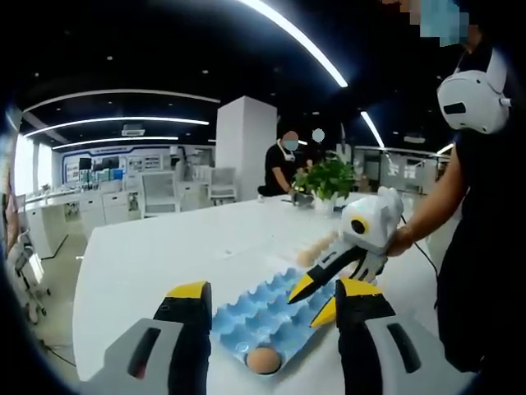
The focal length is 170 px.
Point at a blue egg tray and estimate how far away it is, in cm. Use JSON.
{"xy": [260, 320], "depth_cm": 22.0}
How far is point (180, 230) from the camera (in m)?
0.637
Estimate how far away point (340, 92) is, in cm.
302.1
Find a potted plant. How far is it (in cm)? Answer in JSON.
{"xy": [329, 180], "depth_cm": 89.2}
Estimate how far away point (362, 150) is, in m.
5.417
